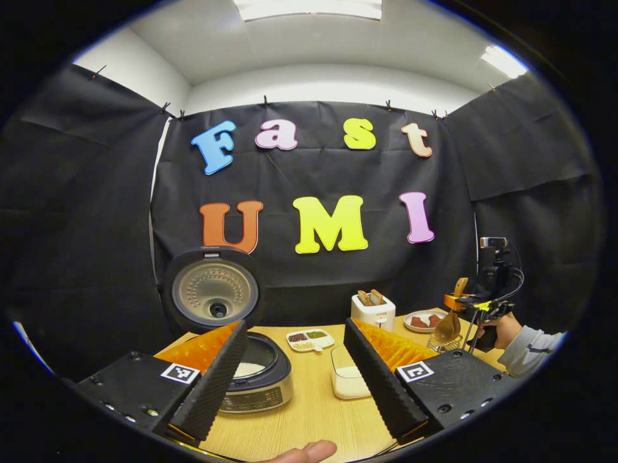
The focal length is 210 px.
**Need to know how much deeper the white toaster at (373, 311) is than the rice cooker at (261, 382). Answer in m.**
0.293 m

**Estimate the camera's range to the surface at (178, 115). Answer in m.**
0.899 m

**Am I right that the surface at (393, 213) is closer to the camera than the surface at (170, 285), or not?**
no

